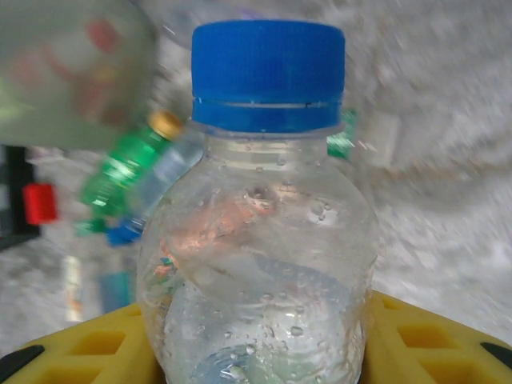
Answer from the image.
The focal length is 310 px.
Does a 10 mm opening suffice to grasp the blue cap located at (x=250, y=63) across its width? nope
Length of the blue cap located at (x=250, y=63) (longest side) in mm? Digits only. 38
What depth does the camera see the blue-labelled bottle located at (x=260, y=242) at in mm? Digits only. 73
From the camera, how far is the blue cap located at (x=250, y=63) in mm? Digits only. 68
